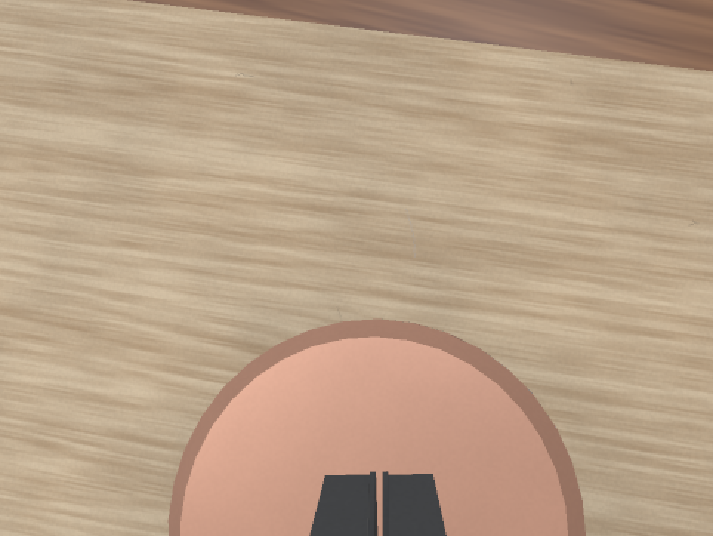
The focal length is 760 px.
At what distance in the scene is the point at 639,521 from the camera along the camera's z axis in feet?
0.580

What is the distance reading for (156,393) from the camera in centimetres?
19.5

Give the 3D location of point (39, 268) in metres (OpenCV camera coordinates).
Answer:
(-0.084, 0.000, 0.204)

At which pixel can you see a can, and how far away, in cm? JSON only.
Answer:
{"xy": [363, 427], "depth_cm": 15.3}

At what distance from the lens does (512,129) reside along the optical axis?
0.196m

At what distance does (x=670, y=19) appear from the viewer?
0.642 ft

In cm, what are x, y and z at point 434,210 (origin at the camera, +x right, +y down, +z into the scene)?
(2.0, -1.5, 19.4)

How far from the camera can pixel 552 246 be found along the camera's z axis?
0.190 metres

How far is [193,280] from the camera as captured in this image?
199mm

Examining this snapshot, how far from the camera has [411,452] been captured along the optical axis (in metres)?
0.151

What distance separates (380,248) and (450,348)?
0.047 metres

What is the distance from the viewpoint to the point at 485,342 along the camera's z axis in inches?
7.39
